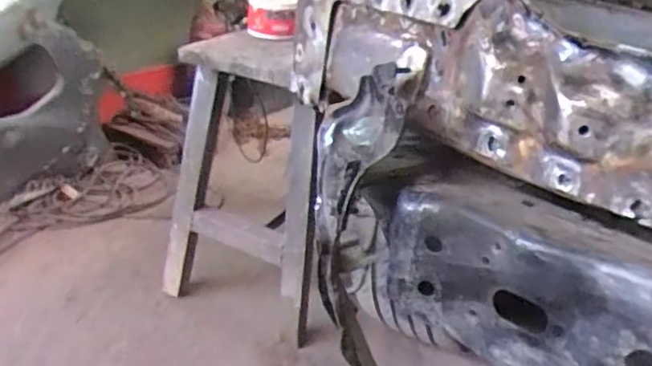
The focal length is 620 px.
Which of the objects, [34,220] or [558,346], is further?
[34,220]

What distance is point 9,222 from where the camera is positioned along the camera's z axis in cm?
164.4

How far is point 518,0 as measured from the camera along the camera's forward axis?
0.414 metres

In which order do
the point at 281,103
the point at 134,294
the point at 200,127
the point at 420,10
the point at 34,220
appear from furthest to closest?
the point at 281,103
the point at 34,220
the point at 134,294
the point at 200,127
the point at 420,10

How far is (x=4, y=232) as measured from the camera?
1.620 metres

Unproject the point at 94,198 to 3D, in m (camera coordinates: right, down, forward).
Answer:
(-0.679, 0.046, 1.814)

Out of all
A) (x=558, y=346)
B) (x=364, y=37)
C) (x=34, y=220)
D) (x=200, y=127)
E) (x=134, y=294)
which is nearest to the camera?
(x=558, y=346)

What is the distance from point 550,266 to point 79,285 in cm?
128.5

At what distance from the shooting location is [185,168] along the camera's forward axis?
50.56 inches

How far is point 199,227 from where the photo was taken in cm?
133.5

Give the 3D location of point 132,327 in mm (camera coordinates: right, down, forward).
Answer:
(-418, 314, 1339)

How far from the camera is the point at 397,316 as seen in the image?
127.6 centimetres

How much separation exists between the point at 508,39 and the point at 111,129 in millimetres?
1775

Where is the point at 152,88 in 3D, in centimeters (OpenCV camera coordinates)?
(-64.6, -35.2, 231.2)

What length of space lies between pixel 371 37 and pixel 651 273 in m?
0.304

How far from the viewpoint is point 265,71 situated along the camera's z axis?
3.460ft

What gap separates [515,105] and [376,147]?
0.108 meters

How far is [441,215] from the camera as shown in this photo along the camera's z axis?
0.469 meters

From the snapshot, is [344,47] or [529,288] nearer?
[529,288]

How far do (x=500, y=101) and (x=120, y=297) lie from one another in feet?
3.928

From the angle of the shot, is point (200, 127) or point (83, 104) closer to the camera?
point (200, 127)

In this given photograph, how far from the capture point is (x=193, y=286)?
150.8 cm

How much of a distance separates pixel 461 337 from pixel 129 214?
1426 mm
